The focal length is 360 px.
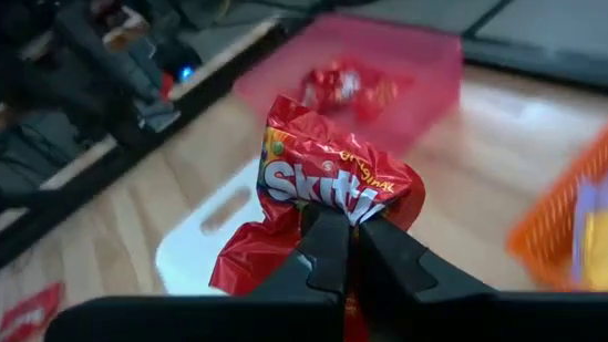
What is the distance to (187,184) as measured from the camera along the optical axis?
51.1 cm

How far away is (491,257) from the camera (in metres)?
0.267

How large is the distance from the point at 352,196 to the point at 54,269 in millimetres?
557

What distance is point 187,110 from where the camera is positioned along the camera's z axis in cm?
63.1

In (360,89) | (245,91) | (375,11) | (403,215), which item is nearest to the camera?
(403,215)

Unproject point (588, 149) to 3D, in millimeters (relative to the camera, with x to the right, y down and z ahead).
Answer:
(191, -14, 230)

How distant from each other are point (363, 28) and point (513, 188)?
0.287 m

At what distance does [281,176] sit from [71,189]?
2.003 ft

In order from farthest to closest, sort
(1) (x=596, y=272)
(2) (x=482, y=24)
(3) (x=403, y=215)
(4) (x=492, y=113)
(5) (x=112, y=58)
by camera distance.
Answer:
(2) (x=482, y=24)
(4) (x=492, y=113)
(5) (x=112, y=58)
(1) (x=596, y=272)
(3) (x=403, y=215)

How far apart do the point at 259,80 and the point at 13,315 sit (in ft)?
1.416

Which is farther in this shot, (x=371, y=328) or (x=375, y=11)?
(x=375, y=11)

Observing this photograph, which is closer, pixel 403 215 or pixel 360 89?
pixel 403 215

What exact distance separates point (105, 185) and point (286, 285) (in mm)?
634

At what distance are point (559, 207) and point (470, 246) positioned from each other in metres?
0.074

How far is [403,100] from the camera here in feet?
1.099

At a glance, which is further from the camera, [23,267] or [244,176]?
[23,267]

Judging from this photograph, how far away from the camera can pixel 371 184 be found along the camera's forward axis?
10.2cm

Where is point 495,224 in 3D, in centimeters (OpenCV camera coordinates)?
(15.4, 4.3, 28.2)

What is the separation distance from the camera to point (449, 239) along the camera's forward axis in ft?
0.955

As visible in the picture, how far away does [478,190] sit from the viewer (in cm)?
30.7

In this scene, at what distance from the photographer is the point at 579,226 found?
0.717 feet

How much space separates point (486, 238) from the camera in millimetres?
278

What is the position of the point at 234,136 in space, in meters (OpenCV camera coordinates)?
(-0.103, -0.051, 0.542)
